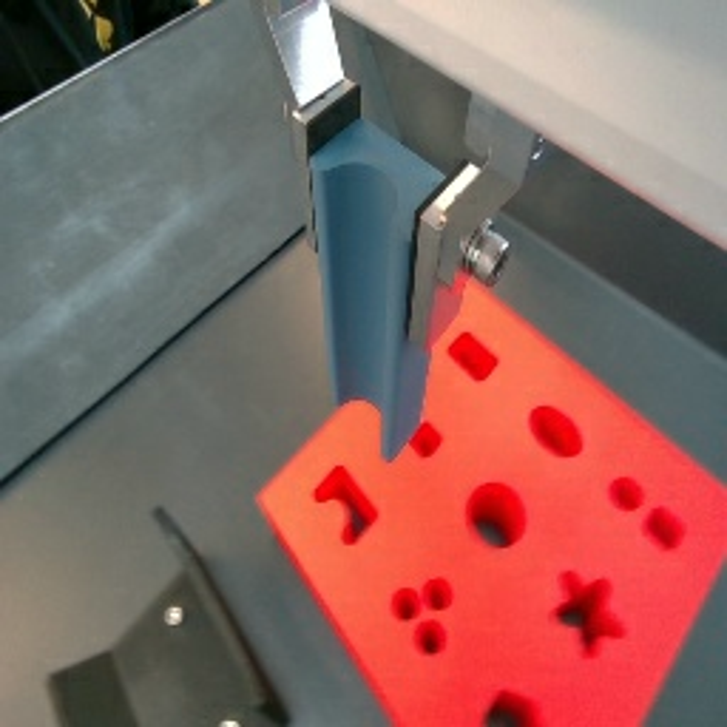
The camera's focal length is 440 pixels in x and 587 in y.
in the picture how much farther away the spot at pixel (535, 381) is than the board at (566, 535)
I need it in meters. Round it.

Approx. 0.05 meters.

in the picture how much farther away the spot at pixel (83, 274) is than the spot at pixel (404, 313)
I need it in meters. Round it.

Approx. 0.29 meters.

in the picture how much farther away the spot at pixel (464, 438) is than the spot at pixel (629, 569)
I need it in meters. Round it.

Approx. 0.05 meters.

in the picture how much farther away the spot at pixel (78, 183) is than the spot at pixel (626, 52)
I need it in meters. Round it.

Approx. 0.37 meters.

